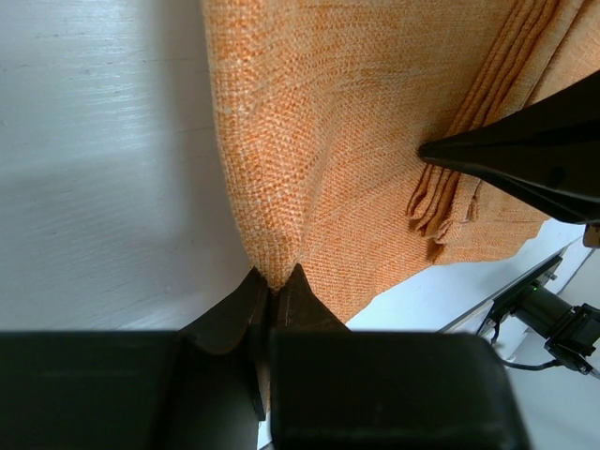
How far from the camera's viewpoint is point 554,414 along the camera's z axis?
0.854 m

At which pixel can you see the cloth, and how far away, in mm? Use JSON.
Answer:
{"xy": [356, 141], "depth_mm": 161}

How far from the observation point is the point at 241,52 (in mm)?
96

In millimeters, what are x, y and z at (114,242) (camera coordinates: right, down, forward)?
(-63, 5, 130)

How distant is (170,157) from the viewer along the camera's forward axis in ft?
0.406

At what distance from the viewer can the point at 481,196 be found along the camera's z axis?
22.1 cm

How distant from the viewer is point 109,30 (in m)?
0.094

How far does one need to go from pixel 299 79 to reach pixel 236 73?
27mm

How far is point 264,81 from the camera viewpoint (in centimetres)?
10.4

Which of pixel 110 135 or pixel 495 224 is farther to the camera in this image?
pixel 495 224

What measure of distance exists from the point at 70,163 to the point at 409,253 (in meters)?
0.192

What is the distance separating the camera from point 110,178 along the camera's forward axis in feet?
0.381

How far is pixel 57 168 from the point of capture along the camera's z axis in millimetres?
106

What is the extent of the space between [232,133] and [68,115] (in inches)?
1.75

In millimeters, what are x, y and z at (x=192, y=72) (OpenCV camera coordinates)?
(-31, -48, 112)

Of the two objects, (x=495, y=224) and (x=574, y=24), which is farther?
(x=495, y=224)

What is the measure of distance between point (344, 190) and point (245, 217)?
0.066 m

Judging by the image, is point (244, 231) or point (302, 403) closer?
point (302, 403)
